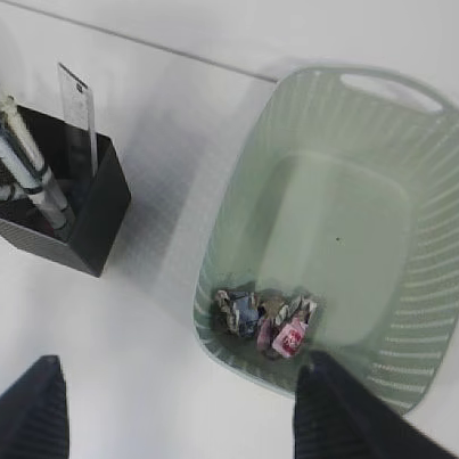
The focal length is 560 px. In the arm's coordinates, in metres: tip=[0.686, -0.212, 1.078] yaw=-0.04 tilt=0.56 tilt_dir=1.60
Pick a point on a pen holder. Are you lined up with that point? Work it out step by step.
Pen holder: at (98, 199)
Where the gripper would land: (188, 337)
Gap right in the image ~ -0.056 m
Gap up in the image ~ 0.090 m
Image right, in the arm's axes = (cos(yaw), sin(yaw)) = (cos(-0.04), sin(-0.04)) = (0.999, -0.040)
Image up, in the arm's axes = (-sin(yaw), cos(yaw)) = (0.040, 0.999)
Move = gap right * image right + gap up * image up = -0.056 * (0.999, -0.040) + 0.090 * (0.040, 0.999) = (-0.052, 0.092) m
Target = tip + move = (0.686, -0.212) + (-0.052, 0.092) = (0.634, -0.120) m
Distance to move = sqrt((-0.052)**2 + 0.092**2) = 0.106 m
Lined up (within 0.02 m)? 0.106 >= 0.02, so no
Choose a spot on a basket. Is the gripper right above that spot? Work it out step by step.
Basket: at (354, 205)
Where the gripper would land: (188, 337)
Gap right in the image ~ 0.131 m
Gap up in the image ~ 0.102 m
Image right, in the arm's axes = (cos(yaw), sin(yaw)) = (cos(-0.04), sin(-0.04)) = (0.999, -0.040)
Image up, in the arm's axes = (-sin(yaw), cos(yaw)) = (0.040, 0.999)
Move = gap right * image right + gap up * image up = 0.131 * (0.999, -0.040) + 0.102 * (0.040, 0.999) = (0.135, 0.097) m
Target = tip + move = (0.686, -0.212) + (0.135, 0.097) = (0.821, -0.115) m
Distance to move = sqrt(0.135**2 + 0.097**2) = 0.166 m
Lined up (within 0.02 m)? 0.166 >= 0.02, so no
